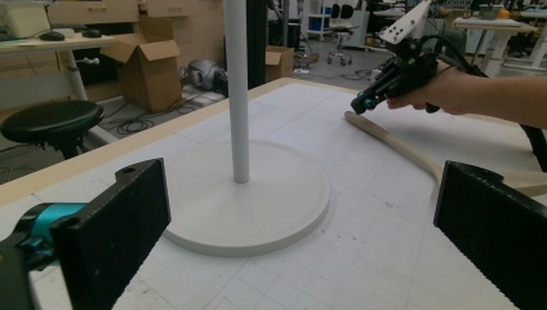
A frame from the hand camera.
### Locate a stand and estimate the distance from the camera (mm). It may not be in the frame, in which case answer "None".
(245, 193), 311mm

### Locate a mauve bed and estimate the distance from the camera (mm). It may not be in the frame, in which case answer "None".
None

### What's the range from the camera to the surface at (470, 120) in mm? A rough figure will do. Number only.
556

